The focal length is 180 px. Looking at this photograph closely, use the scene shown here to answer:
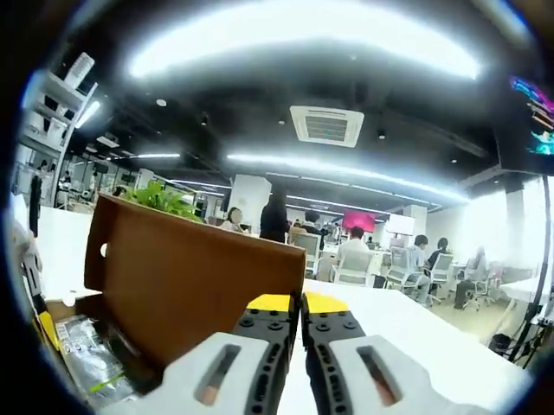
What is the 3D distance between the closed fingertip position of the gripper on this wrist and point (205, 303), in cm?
9.7

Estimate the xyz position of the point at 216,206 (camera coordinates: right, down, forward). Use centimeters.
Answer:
(-207.6, -14.0, 477.8)

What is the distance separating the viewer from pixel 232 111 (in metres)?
2.46

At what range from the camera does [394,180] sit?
383.5 cm

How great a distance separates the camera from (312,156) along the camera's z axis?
3.58 metres

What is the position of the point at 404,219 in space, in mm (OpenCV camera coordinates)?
(2174, 153, 3032)

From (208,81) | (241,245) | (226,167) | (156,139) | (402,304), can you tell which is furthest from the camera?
(226,167)

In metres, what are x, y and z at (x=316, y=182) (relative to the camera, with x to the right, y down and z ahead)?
(0.702, -0.805, 5.106)

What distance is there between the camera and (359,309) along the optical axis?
595 millimetres

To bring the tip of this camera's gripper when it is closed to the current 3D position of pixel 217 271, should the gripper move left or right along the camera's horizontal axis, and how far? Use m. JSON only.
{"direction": "left", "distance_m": 0.074}

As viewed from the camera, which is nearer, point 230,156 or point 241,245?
point 241,245

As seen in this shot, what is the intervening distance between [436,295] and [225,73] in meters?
5.24

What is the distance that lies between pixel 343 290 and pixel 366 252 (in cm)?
160.3

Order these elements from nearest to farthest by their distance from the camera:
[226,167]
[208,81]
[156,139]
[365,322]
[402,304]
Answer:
[365,322] < [402,304] < [208,81] < [156,139] < [226,167]

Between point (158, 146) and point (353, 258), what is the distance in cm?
508.8

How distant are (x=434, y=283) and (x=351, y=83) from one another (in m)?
3.51

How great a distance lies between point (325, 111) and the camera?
2.03 metres

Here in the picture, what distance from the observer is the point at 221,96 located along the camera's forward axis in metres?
2.08

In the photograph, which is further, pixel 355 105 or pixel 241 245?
pixel 355 105

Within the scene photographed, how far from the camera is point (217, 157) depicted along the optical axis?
13.886 feet

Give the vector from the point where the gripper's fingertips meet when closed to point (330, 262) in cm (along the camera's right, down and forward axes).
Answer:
(58.2, 73.2, 256.2)

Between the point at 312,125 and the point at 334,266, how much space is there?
6.748 ft

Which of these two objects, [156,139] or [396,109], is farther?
[156,139]

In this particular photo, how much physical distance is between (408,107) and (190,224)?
8.494 feet

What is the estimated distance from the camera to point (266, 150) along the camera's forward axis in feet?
11.93

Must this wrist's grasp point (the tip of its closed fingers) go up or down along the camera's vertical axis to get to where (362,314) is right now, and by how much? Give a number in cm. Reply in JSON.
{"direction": "down", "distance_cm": 31.5}

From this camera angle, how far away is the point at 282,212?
91.71 inches
